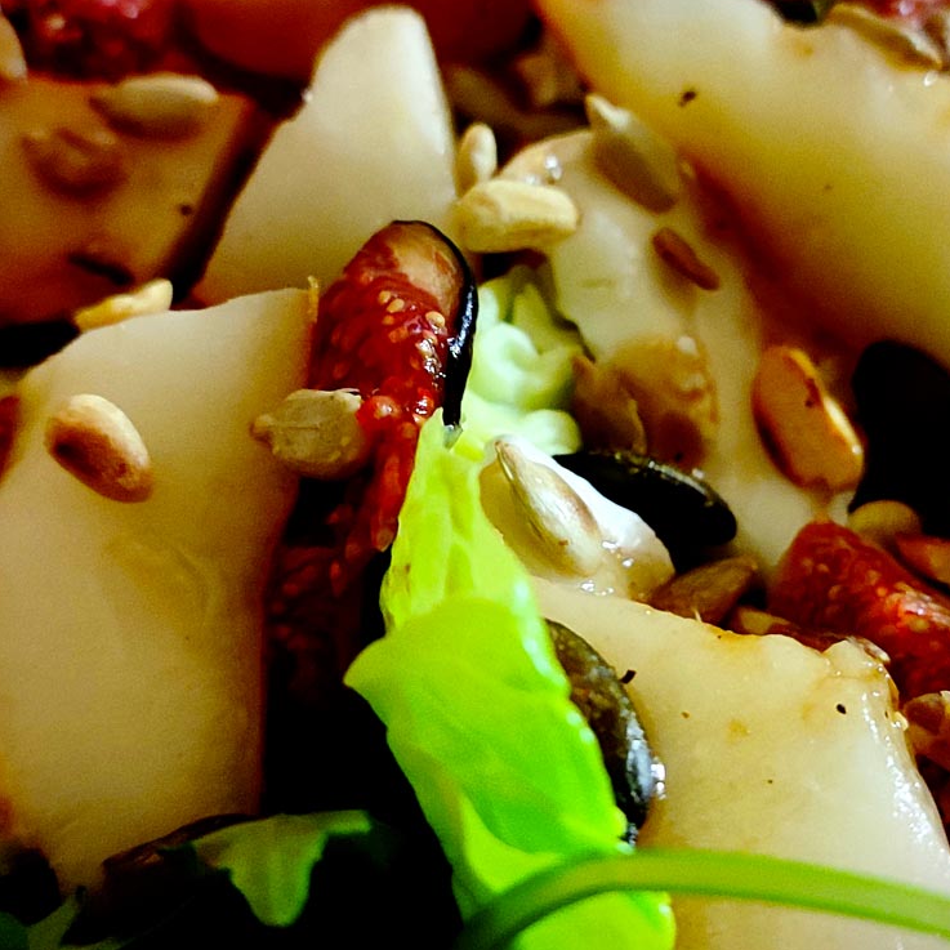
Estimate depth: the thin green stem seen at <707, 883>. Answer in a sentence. The depth of the thin green stem seen at <707, 883> is 79 millimetres.
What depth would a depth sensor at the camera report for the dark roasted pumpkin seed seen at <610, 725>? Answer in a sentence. The image puts the dark roasted pumpkin seed seen at <610, 725> at a depth of 90 millimetres.
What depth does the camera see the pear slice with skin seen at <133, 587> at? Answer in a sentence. The range from the camera to the pear slice with skin seen at <133, 587> is 99 millimetres.
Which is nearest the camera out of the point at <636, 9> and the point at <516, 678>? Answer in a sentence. From the camera's viewpoint, the closer of the point at <636, 9> and the point at <516, 678> is the point at <516, 678>.
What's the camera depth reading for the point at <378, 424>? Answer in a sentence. In this image, the depth of the point at <378, 424> is roughly 96 millimetres.
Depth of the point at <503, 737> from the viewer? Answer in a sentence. The camera sees the point at <503, 737> at a depth of 83 millimetres.
